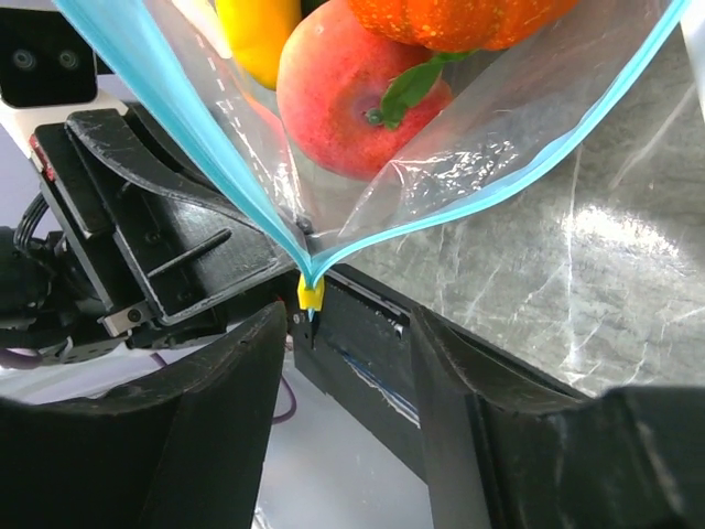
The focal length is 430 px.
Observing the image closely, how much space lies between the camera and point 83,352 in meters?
0.288

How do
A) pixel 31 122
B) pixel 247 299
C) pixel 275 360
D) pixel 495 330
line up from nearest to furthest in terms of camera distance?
pixel 275 360, pixel 31 122, pixel 495 330, pixel 247 299

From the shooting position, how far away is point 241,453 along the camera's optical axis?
0.318 feet

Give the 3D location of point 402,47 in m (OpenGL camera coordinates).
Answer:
(0.013, 0.067, -0.136)

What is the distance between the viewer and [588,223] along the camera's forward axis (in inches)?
7.84

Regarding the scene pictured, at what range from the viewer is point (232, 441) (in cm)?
9.1

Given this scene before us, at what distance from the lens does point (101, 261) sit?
19.7cm

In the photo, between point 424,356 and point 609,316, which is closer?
point 424,356

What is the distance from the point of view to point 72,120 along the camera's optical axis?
0.183m

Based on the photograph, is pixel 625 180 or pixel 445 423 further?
pixel 625 180

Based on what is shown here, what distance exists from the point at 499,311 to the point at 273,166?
0.511 feet

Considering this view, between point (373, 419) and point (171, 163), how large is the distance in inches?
10.84

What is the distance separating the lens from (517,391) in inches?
3.00

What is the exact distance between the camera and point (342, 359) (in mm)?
404

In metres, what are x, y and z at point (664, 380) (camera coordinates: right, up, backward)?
(0.131, -0.051, -0.185)

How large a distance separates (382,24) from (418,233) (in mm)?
186

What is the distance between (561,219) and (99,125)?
216 millimetres

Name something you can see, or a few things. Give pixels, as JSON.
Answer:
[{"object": "orange tomato", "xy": [463, 17]}]
